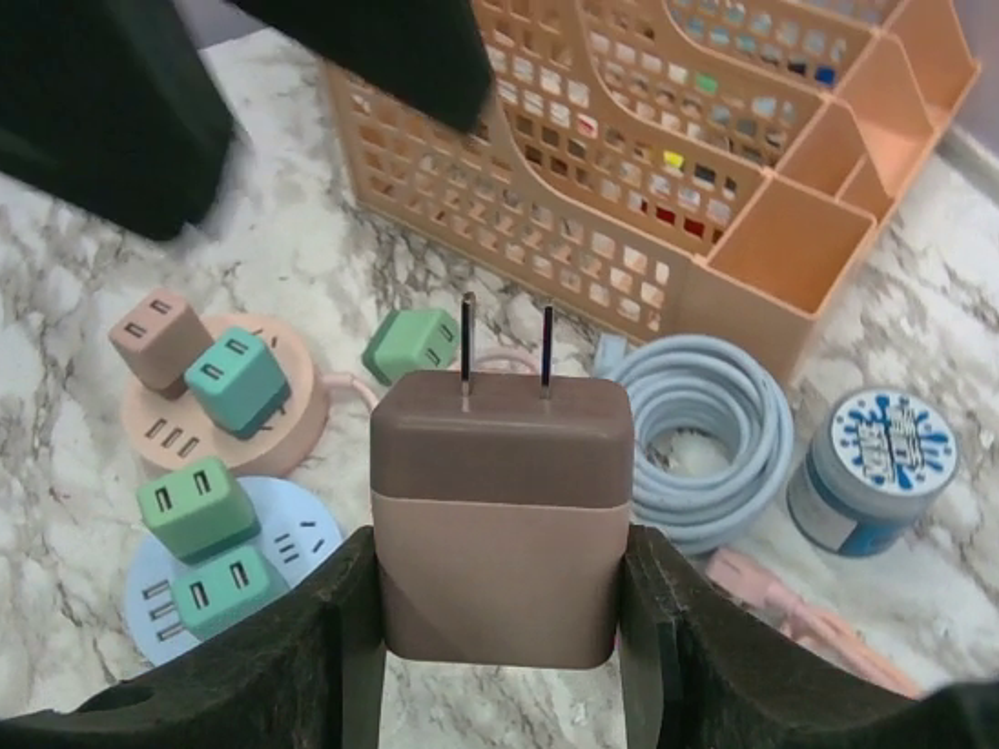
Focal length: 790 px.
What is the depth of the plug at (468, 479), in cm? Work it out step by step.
Physical span ≈ 3.9 cm
Edges: (371, 474), (631, 488)
Span in the image = sqrt((631 - 371)^2 + (488 - 474)^2) = 260 px
Depth = focal length * physical span / span in the image = 790 * 3.9 / 260 = 11.8 cm
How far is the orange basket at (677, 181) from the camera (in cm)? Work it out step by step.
Physical span ≈ 36.0 cm
Edges: (354, 188), (905, 188)
Span in the image = 905 - 354 = 551 px
Depth = focal length * physical span / span in the image = 790 * 36.0 / 551 = 51.6 cm
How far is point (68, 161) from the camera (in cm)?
7.0
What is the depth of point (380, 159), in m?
0.509
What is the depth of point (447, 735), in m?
0.374
